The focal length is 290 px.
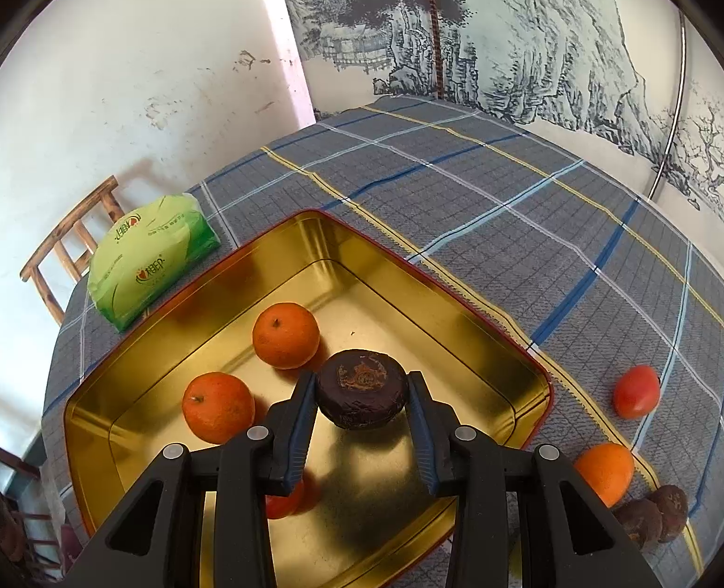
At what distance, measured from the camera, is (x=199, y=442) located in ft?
0.453

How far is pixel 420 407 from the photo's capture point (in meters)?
0.090

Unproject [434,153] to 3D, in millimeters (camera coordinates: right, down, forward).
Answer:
(88, -172, 314)

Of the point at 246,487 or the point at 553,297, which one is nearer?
the point at 246,487

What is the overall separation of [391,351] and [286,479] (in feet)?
0.365

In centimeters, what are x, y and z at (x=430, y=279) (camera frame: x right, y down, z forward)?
(3.1, -0.7, 12.9)

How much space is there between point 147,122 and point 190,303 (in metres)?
0.837

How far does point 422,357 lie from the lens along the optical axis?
0.160 meters

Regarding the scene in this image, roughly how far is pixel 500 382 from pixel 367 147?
327 millimetres

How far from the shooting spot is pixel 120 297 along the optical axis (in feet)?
0.596

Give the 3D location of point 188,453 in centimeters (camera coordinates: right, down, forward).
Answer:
(-5.0, 4.5, 6.2)

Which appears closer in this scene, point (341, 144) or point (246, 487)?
point (246, 487)

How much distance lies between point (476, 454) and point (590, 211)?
297mm

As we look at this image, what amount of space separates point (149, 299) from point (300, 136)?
337mm

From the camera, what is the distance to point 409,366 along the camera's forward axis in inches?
6.20

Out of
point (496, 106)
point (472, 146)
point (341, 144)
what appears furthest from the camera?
point (496, 106)

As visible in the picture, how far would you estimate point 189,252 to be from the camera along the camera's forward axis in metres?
0.223

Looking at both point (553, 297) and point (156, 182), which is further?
point (156, 182)

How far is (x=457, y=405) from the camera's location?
139mm

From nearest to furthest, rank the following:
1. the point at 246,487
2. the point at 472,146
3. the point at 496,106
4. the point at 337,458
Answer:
the point at 246,487 → the point at 337,458 → the point at 472,146 → the point at 496,106

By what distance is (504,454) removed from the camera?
6.8 cm

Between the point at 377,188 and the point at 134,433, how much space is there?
0.992ft

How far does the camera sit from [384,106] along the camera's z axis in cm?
46.7
